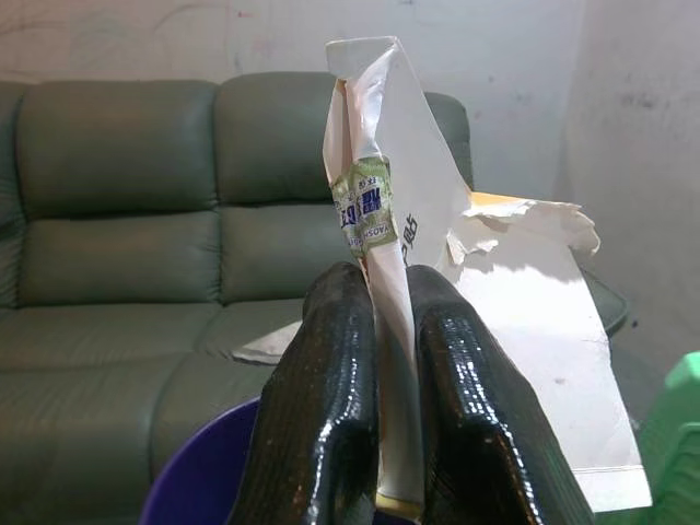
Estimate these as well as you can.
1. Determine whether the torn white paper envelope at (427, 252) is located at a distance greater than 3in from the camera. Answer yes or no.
Yes.
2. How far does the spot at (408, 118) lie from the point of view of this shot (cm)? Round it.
Roughly 12cm.
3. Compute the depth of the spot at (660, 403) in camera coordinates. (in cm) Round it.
Somewhere near 58cm.
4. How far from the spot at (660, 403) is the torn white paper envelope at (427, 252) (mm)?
That's roughly 615mm.
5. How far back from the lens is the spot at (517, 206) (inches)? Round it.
About 7in from the camera.
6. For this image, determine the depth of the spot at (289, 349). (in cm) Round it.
Depth: 7cm.
